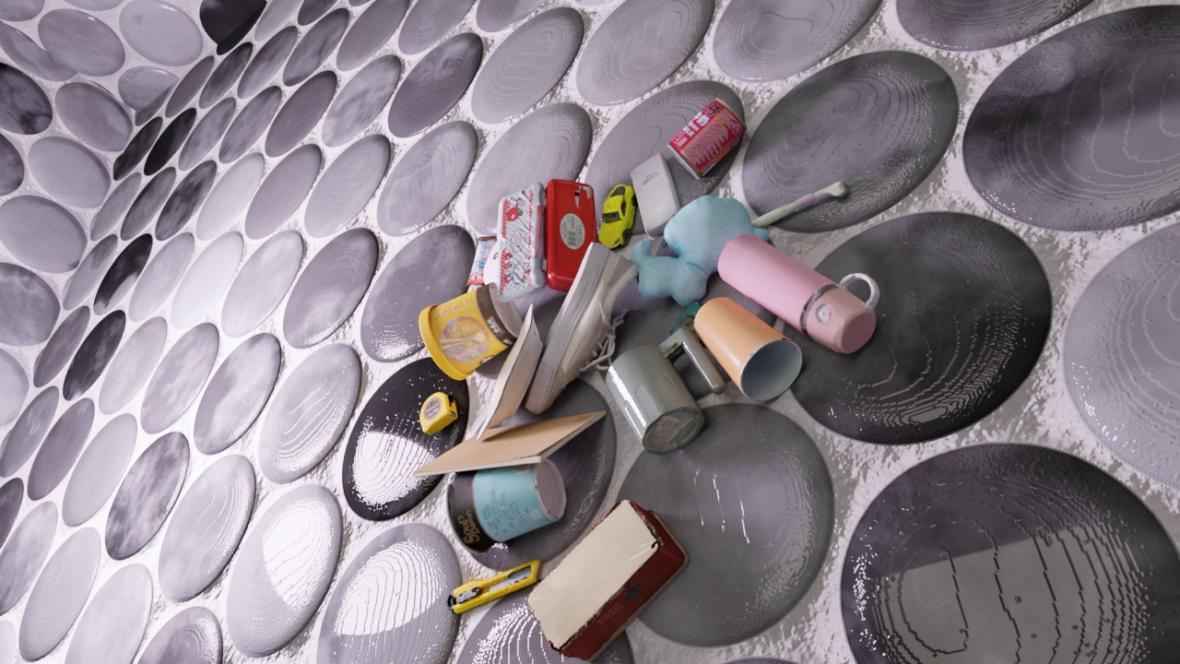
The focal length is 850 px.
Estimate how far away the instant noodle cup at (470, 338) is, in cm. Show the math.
Endpoints: (434, 361), (513, 304)
Physical size ≈ 14.3 cm
Apparent size = √((513 − 434)² + (361 − 304)²) = 97 px
Depth = focal length × physical size ÷ apparent size = 850 × 14.3 ÷ 97 = 125.3 cm
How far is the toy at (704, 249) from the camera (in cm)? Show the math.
Endpoints: (641, 294), (744, 206)
Physical size ≈ 16.9 cm
Apparent size = √((744 − 641)² + (294 − 206)²) = 135 px
Depth = focal length × physical size ÷ apparent size = 850 × 16.9 ÷ 135 = 106.4 cm
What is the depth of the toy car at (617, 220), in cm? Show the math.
Endpoints: (625, 184), (610, 249)
Physical size ≈ 9.6 cm
Apparent size = √((625 − 610)² + (249 − 184)²) = 67 px
Depth = focal length × physical size ÷ apparent size = 850 × 9.6 ÷ 67 = 121.8 cm
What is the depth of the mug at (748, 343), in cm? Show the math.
Endpoints: (695, 315), (792, 384)
Physical size ≈ 13.4 cm
Apparent size = √((792 − 695)² + (384 − 315)²) = 119 px
Depth = focal length × physical size ÷ apparent size = 850 × 13.4 ÷ 119 = 95.7 cm
